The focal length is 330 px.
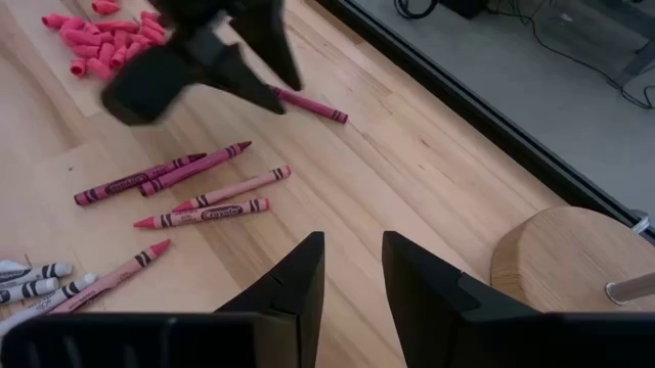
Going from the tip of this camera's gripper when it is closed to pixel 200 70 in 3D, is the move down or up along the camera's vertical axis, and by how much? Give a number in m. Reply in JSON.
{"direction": "up", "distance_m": 0.090}

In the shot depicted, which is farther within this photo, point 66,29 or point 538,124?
point 538,124

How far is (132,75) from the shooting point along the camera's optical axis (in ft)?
0.57

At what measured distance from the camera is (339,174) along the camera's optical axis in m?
0.28

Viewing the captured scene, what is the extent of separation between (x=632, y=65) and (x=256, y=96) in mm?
2734

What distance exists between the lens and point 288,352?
0.05 m

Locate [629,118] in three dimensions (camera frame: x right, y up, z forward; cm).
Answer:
(166.7, 37.5, 180.5)

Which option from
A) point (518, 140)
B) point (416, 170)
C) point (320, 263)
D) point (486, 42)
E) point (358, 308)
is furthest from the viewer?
point (486, 42)

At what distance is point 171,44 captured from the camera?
0.20 m

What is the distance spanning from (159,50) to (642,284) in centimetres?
31.9

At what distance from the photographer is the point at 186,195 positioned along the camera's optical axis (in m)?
0.24

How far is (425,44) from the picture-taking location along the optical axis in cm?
186.6

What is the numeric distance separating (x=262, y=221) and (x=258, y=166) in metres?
0.05

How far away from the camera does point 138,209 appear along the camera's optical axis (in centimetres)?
23.1

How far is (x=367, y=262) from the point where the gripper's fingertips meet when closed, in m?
0.14

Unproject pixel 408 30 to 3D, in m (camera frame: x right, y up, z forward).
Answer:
(0.481, 0.911, 1.925)

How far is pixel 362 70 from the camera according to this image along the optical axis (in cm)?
35.9

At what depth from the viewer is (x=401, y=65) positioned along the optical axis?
371 mm

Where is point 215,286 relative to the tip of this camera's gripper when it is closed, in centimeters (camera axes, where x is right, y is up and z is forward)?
(-8.1, -4.6, 10.2)

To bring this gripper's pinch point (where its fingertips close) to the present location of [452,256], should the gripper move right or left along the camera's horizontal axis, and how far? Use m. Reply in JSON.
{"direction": "right", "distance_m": 0.086}

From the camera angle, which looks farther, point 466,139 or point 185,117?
point 466,139

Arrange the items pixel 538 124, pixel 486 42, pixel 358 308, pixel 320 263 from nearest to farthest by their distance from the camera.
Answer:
pixel 320 263
pixel 358 308
pixel 538 124
pixel 486 42

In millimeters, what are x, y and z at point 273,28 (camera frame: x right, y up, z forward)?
(-38, 115, 241)

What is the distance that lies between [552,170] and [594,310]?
0.14 meters

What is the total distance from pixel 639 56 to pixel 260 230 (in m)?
2.79

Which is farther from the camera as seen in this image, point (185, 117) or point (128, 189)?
point (185, 117)

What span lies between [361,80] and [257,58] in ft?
0.36
